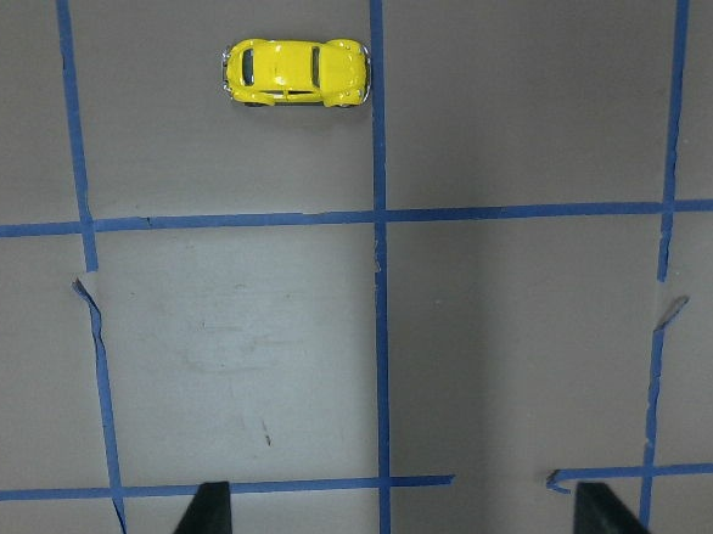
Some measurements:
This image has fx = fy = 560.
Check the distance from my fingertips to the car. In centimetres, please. It's 34.9 centimetres.
